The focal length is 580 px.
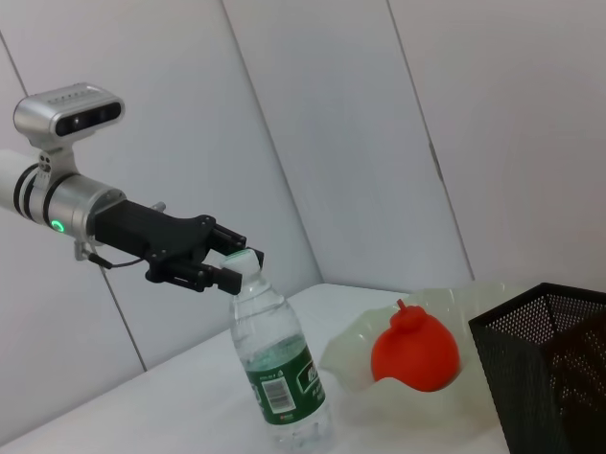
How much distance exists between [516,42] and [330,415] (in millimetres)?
378

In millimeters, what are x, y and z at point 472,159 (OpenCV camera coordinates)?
(184, -74, 633)

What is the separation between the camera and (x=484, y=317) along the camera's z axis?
40.9 centimetres

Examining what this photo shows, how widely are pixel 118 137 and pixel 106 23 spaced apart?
17.3 cm

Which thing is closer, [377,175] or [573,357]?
[573,357]

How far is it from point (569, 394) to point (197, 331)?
2.334 ft

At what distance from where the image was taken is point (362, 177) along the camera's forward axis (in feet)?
2.713

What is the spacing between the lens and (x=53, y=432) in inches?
31.60

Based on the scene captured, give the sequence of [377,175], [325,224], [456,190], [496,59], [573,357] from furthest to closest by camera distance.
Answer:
1. [325,224]
2. [377,175]
3. [456,190]
4. [496,59]
5. [573,357]

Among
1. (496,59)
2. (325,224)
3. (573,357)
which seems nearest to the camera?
(573,357)

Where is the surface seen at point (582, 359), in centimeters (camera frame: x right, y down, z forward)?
(16.8, 8.0, 35.1)

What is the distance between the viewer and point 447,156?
0.665 m

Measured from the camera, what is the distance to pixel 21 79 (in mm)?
845

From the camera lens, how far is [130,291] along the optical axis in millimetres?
920

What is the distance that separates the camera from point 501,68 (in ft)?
1.832

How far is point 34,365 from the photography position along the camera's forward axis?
855mm

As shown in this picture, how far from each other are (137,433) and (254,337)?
302mm

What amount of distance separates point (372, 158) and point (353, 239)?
0.172 meters

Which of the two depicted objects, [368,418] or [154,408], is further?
[154,408]

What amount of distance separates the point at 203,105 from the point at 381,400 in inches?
25.18

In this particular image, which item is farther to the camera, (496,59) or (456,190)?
(456,190)

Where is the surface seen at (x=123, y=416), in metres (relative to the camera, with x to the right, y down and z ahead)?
(-0.236, 0.249, 0.773)

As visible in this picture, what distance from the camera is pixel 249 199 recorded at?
101.4cm
